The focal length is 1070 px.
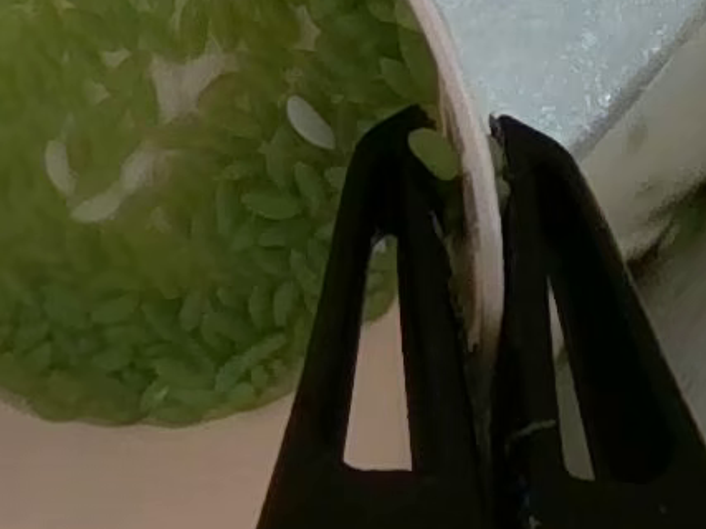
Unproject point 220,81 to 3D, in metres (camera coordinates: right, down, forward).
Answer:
(-0.019, -0.026, 0.150)

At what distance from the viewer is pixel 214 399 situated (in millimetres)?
165

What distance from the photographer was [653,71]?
37.2 cm

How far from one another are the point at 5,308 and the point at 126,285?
0.88 inches

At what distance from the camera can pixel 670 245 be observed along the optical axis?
39.8cm

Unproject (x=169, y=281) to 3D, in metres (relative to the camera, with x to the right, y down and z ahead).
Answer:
(-0.028, 0.002, 0.162)

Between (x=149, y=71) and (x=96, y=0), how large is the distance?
0.013 meters

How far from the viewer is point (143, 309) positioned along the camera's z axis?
164mm

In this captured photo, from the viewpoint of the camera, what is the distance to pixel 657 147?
1.250 ft

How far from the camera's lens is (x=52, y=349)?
170 mm

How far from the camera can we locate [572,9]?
1.199ft

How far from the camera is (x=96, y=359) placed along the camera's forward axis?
0.553 feet

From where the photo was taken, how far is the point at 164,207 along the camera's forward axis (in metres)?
0.159

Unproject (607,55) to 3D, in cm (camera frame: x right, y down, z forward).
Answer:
(9.0, -7.4, 37.1)
